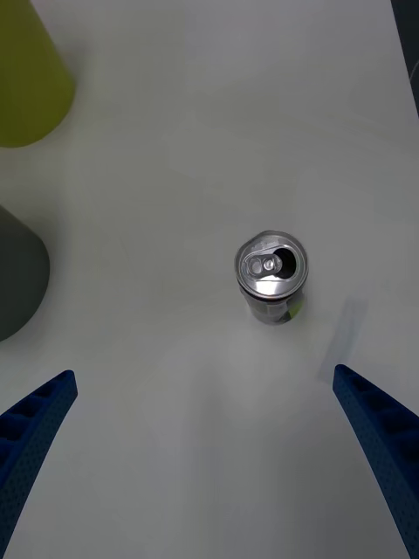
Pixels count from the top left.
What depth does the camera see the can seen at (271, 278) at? approximately 24.2 cm
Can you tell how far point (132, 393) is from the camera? approximately 34.1 cm
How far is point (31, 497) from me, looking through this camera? approximately 33.0 cm
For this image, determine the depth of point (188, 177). approximately 40.4 cm
